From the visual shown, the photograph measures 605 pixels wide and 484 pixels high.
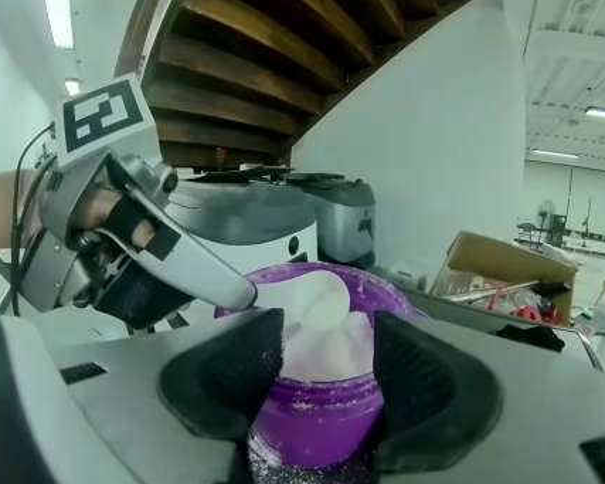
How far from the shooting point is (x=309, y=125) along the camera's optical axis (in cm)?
161.7

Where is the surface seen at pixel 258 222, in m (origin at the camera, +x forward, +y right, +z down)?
(0.503, -0.104, -0.046)

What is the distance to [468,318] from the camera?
1.259ft

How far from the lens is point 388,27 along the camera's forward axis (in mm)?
844

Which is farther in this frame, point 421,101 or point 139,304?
point 421,101

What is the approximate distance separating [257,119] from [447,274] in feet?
5.04

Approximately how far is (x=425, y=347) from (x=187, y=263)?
125 mm

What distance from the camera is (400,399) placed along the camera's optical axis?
2.88 inches

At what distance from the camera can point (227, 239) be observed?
1.504ft

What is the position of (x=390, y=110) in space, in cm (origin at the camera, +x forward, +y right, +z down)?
(119.3, 58.7, -88.3)

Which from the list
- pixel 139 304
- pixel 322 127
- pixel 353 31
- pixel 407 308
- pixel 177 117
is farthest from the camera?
pixel 322 127

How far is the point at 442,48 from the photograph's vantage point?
83.6 cm

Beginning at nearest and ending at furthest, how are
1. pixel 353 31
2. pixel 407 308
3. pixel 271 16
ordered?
pixel 407 308, pixel 271 16, pixel 353 31

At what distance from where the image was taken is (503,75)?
0.69 metres

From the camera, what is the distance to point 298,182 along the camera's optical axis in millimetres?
1093

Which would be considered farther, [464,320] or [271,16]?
[271,16]

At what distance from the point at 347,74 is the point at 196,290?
5.741ft

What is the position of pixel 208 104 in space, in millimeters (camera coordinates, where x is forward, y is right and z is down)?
(1116, -604, -826)

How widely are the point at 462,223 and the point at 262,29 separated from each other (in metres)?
1.60

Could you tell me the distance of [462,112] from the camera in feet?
3.03

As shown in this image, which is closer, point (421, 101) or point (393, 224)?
point (421, 101)

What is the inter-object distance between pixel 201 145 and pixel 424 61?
66.42 inches

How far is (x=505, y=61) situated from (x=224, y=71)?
5.475 feet
